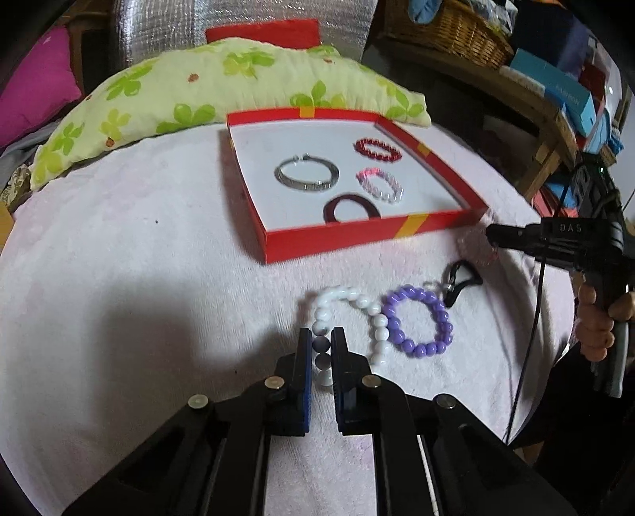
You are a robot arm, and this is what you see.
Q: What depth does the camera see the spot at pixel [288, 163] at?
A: Approximately 10 in.
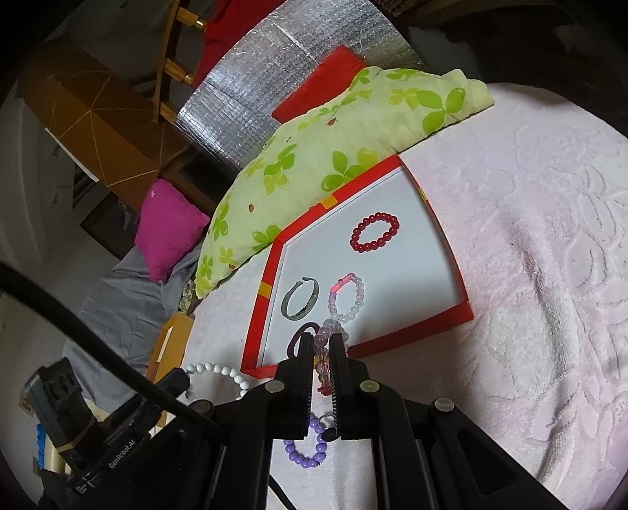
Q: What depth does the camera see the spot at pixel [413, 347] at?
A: Approximately 7 in.
